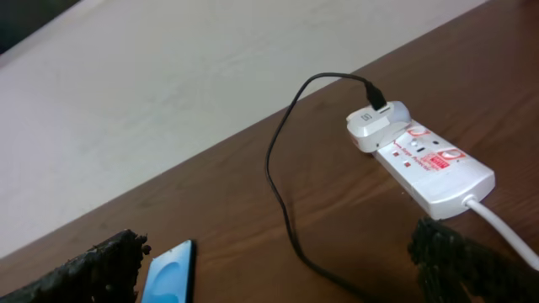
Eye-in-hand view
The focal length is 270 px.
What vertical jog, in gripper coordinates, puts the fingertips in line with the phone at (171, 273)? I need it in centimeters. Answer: down: 21.8 centimeters
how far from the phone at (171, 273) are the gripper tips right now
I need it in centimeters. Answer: 30.7 centimeters
